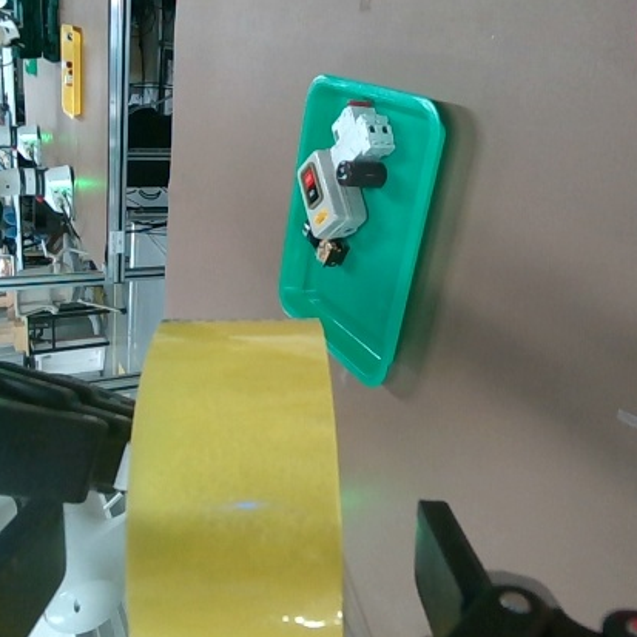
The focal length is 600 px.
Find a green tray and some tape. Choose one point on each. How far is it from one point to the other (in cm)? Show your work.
Green tray: pixel (360, 296), depth ≈ 75.4 cm
Tape: pixel (236, 563), depth ≈ 13.3 cm
Offset across the image ≈ 11.9 cm
Depth offset = 75.4 - 13.3 = 62.1 cm
Total distance = √(offset across the image² + depth offset²) = √(11.9² + 62.1²) = 63.2 cm
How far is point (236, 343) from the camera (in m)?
0.167
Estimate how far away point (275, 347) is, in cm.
16.4
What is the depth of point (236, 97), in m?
1.051
